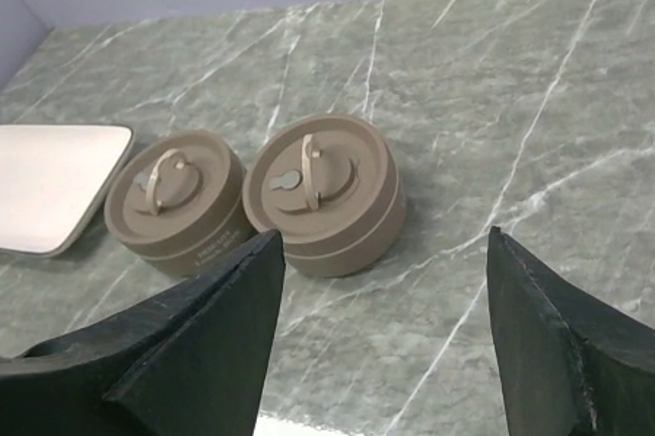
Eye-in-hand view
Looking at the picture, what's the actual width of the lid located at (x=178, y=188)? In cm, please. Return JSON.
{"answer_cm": 11.0}
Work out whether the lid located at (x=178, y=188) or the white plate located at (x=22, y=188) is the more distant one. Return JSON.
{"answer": "white plate"}
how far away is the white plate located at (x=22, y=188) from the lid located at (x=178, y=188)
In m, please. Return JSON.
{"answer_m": 0.261}
